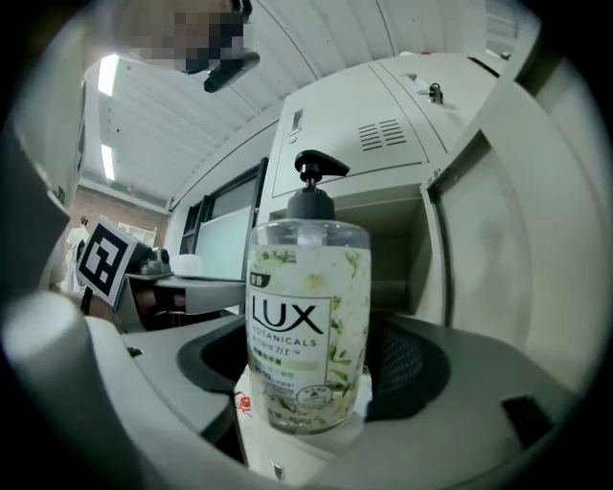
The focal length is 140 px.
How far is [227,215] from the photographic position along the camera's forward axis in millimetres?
1745

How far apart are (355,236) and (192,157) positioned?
271.9cm

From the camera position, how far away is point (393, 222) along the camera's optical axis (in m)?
0.336

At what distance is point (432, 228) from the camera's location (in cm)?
12.6

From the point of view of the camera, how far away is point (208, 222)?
2054 mm

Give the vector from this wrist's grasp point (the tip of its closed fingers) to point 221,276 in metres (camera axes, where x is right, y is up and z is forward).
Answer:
(-0.991, -0.320, 1.412)

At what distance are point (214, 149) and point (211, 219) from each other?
1.117 m

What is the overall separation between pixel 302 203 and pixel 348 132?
224mm

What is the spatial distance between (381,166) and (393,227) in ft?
0.839

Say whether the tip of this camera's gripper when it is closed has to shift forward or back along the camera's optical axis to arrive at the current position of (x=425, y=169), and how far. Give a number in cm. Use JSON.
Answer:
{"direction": "forward", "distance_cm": 3.2}

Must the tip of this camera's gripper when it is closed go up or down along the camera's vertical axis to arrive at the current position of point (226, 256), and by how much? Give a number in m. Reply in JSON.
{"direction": "down", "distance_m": 0.095}

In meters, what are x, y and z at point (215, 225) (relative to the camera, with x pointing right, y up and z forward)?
(-1.314, 0.268, 1.866)

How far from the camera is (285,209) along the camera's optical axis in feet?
0.788

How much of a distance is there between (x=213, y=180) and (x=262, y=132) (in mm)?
1223

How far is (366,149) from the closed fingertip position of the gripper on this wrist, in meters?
0.229

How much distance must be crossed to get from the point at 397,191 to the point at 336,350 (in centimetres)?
18.8

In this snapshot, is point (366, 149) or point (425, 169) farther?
point (366, 149)

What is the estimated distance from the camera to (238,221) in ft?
5.076

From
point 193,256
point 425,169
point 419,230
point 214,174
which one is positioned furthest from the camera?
point 214,174

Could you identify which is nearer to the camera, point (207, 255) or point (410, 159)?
point (410, 159)

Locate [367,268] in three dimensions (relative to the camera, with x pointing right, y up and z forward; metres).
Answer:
(0.028, -0.011, 0.064)

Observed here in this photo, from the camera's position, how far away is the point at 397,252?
476mm

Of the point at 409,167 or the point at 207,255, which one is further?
the point at 207,255

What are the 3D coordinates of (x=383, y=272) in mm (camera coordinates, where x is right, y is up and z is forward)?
(278, -103, 490)

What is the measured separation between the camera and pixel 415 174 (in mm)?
145

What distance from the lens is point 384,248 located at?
0.502 metres

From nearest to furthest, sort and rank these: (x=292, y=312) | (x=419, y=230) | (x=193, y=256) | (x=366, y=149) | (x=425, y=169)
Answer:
1. (x=292, y=312)
2. (x=425, y=169)
3. (x=366, y=149)
4. (x=419, y=230)
5. (x=193, y=256)
